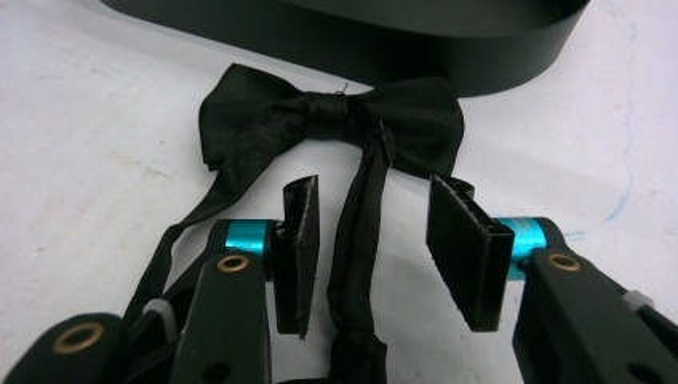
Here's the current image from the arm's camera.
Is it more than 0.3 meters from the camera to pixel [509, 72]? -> No
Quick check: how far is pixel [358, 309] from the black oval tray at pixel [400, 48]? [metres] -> They're about 0.101 meters apart.
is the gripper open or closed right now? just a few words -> it's open
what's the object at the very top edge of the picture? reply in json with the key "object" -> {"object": "black tray"}
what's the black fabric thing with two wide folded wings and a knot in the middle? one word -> bowtie
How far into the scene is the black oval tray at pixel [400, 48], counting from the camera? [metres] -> Maybe 0.139 meters.
